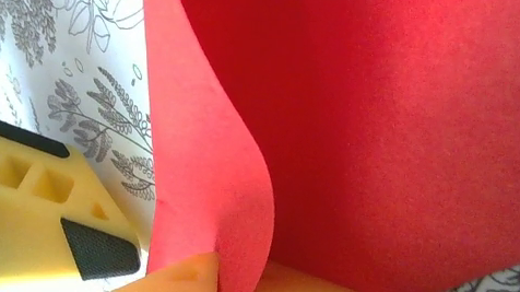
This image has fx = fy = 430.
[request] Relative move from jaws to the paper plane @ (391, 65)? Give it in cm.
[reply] Looks like 2.1 centimeters to the right, 5.3 centimeters up and 1.7 centimeters back.
